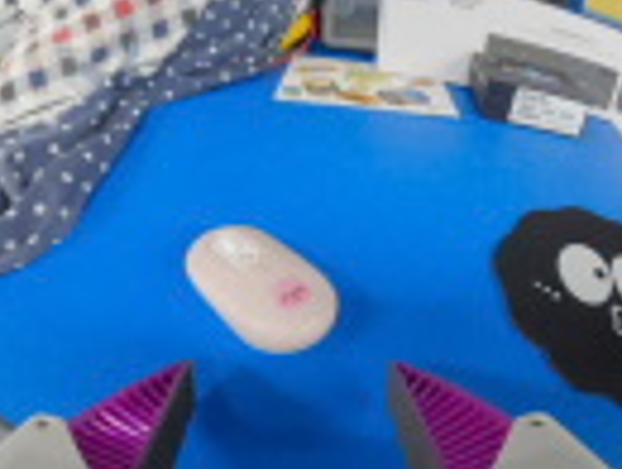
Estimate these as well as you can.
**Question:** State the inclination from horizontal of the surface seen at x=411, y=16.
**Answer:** 89 deg

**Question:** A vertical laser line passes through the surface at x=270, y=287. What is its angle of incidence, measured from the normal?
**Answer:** 12 deg

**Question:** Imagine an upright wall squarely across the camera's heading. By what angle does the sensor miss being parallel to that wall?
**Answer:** 43 deg

